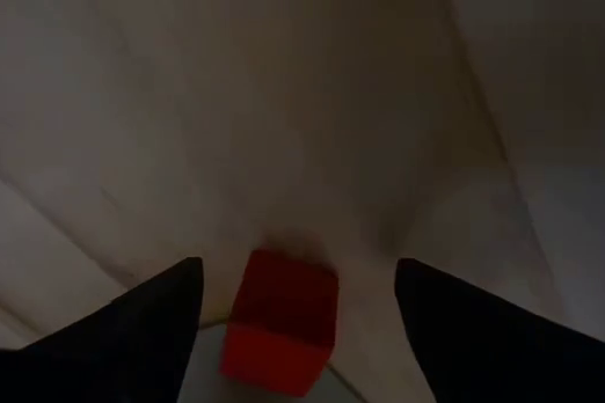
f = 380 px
Question: How much left-right adjustment before the fingers are lined up with the small red block? I need it in mm. Answer in a sentence.
Answer: Relative to the jaws, the side-to-side position of the small red block is 6 mm left.

